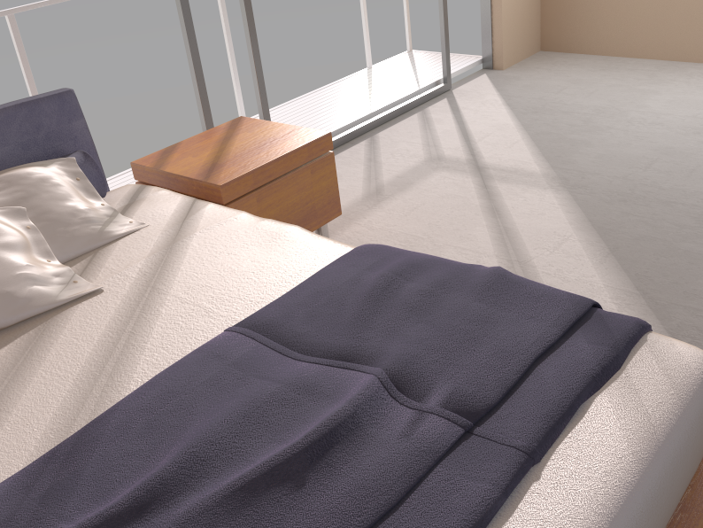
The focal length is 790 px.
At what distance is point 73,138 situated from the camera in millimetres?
2919

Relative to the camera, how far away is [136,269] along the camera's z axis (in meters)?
2.36

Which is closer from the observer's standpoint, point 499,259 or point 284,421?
point 284,421

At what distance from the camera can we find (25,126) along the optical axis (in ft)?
9.14

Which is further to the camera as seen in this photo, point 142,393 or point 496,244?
point 496,244

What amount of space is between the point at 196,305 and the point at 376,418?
754mm

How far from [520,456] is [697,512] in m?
0.49

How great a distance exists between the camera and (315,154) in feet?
10.7

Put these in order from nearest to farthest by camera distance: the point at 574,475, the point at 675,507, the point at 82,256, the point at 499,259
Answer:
1. the point at 574,475
2. the point at 675,507
3. the point at 82,256
4. the point at 499,259

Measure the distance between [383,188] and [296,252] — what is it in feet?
6.09

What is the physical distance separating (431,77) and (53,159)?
11.0 ft

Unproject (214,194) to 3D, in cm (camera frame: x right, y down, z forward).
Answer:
(-51, -26, 294)

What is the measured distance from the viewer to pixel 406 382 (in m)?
1.68

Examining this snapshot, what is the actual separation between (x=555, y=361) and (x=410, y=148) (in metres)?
3.03

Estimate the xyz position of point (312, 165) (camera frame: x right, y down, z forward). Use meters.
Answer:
(-0.16, -0.41, 3.26)

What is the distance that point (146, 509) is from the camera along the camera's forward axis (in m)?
1.42

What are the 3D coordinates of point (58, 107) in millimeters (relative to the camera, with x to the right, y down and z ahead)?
(-1067, -570, 2870)

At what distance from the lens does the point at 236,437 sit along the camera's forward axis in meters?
1.58

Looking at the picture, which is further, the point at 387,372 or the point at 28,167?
the point at 28,167

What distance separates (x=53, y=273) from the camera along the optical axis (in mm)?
2306

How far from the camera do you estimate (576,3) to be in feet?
19.2

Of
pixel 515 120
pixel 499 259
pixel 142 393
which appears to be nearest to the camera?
pixel 142 393

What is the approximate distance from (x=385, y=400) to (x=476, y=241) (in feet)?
6.47
